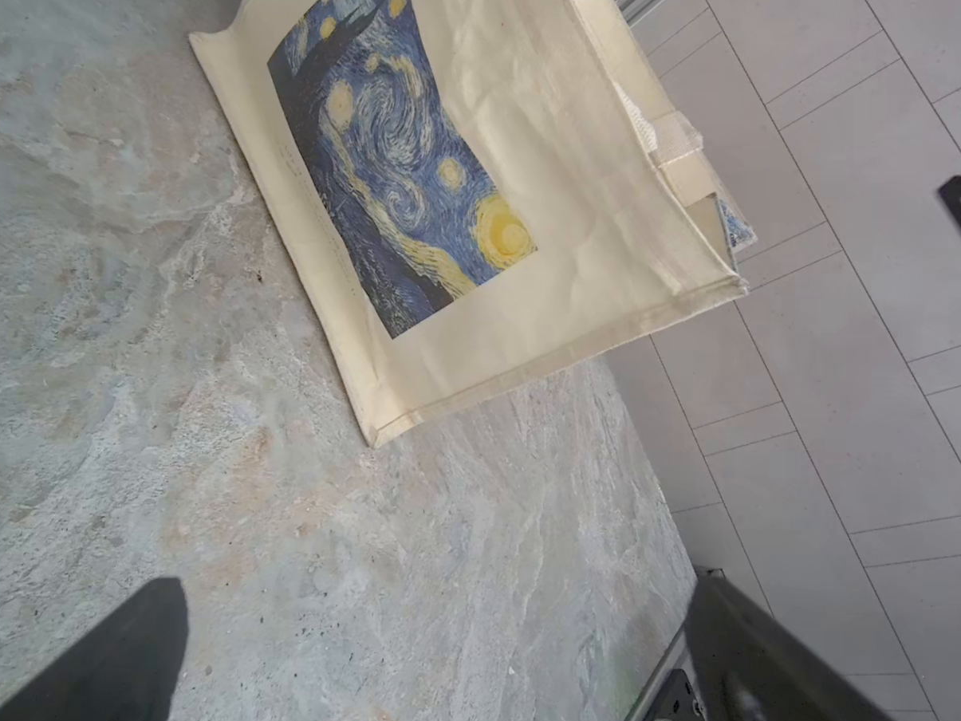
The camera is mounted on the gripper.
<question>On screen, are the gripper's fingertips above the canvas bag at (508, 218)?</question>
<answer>nope</answer>
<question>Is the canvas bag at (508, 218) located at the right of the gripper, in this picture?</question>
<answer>yep</answer>
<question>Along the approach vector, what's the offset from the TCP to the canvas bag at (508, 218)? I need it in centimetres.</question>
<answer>22.0 cm</answer>
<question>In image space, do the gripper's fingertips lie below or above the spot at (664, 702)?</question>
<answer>above</answer>
